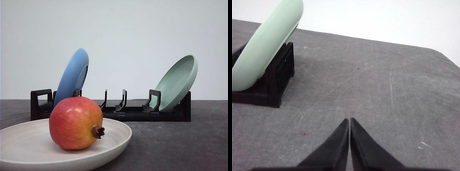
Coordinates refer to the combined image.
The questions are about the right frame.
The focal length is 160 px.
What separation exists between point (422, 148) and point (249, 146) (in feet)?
0.837

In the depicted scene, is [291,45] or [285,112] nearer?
[285,112]

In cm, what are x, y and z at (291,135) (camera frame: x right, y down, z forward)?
(-8.6, 7.6, 24.2)

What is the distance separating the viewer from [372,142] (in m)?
0.086

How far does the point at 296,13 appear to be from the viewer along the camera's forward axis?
239 millimetres

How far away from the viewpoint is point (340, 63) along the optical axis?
0.467 meters

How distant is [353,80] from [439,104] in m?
0.206

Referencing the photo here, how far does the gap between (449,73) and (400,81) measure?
0.704ft

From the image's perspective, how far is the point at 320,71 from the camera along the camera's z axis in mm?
411

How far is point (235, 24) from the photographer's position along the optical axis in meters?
0.600

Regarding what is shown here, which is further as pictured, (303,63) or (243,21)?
(243,21)

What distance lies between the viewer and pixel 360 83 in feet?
1.291

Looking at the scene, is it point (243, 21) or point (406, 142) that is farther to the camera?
point (243, 21)

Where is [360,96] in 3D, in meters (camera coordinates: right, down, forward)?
(0.024, 0.025, 0.349)

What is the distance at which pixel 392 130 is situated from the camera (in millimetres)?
281

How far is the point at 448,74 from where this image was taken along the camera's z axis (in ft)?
1.700

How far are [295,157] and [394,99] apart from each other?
23.5 cm
